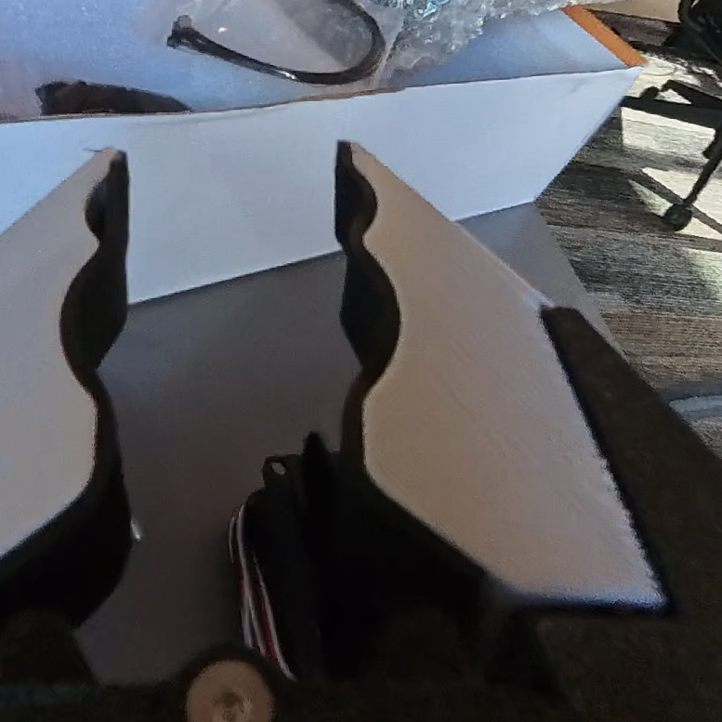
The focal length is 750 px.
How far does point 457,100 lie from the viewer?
0.258 metres

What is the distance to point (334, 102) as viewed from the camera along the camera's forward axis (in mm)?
216

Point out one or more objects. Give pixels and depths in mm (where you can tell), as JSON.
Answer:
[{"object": "bagged cable", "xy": [293, 32]}, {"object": "open white cardboard box", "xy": [216, 205], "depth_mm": 225}]

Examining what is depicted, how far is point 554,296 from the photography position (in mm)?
351

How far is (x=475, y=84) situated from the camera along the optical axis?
257 millimetres

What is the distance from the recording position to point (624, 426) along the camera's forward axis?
8.5 cm

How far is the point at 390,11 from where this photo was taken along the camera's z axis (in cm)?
27.2

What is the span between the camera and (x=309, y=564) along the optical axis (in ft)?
0.630
